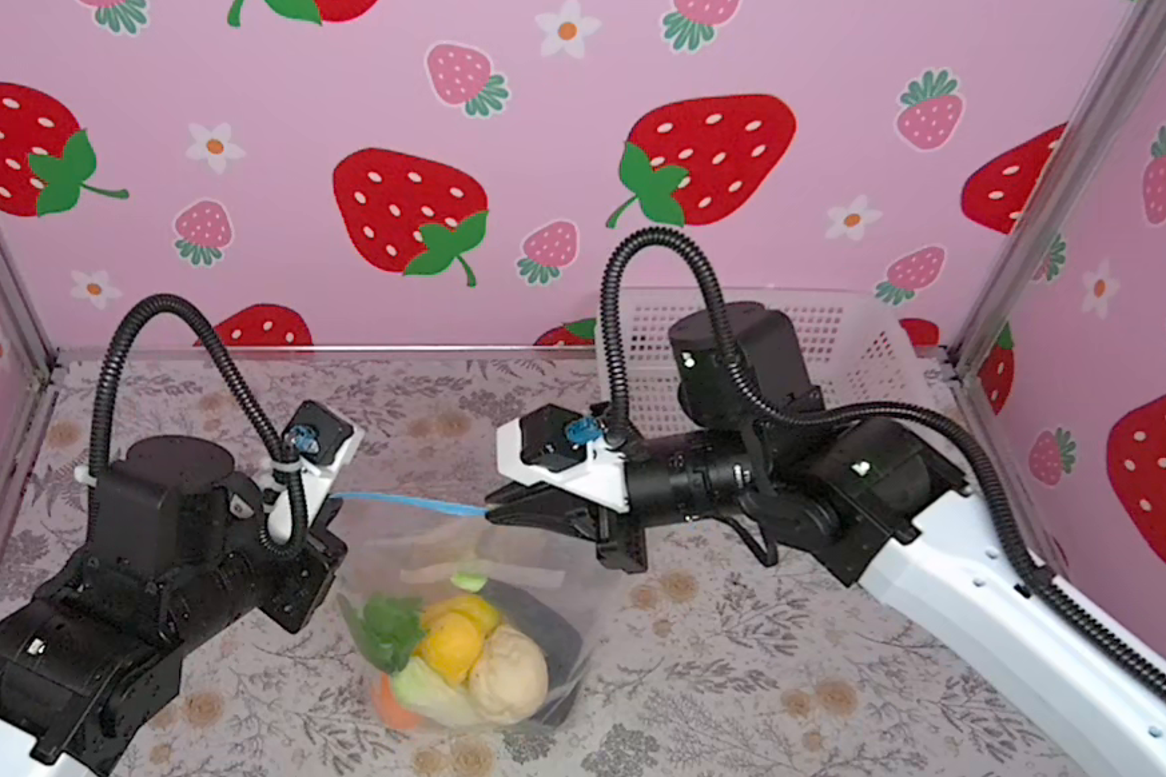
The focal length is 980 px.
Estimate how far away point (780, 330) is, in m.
0.542
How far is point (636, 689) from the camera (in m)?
0.956
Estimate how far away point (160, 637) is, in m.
0.510
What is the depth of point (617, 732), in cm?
92.5
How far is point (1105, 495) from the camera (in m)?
1.010
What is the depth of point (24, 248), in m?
1.153
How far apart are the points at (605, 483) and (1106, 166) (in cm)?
78.6
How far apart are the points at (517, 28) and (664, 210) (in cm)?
28.0
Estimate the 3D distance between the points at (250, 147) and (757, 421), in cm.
72.1
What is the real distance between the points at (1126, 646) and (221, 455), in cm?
45.8
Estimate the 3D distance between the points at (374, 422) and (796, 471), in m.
0.713
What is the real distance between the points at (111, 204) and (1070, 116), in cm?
104.5
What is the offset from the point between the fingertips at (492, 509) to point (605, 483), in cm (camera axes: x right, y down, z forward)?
6.9, -2.0, -6.4
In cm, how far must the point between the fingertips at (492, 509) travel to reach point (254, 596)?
17.7
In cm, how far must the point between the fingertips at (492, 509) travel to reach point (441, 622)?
19.5
